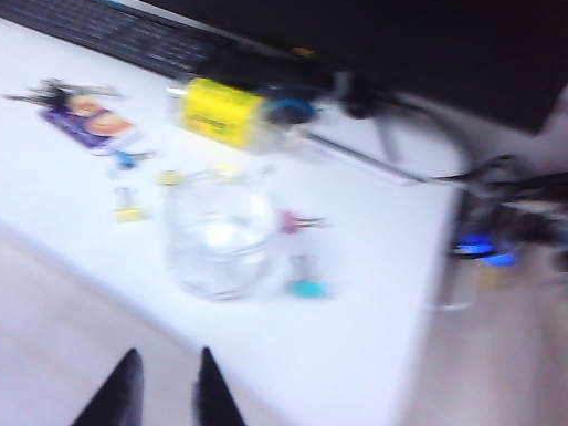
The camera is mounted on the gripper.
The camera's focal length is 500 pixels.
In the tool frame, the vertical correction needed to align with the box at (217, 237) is 9.3 in down.
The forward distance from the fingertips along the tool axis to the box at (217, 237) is 12.3 in.
